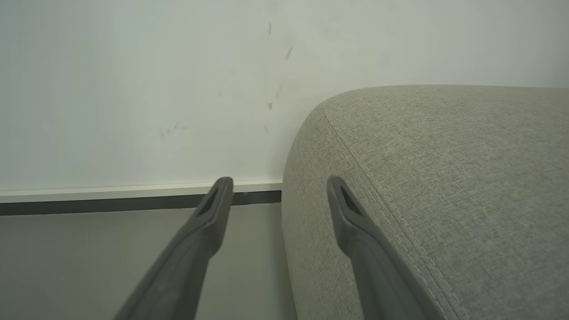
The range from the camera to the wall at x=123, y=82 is 38 centimeters.
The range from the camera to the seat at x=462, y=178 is 14 centimeters.
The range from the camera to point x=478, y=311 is 9 centimeters.
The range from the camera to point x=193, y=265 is 7 centimeters.
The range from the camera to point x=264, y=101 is 42 centimeters.
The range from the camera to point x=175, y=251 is 7 centimeters.
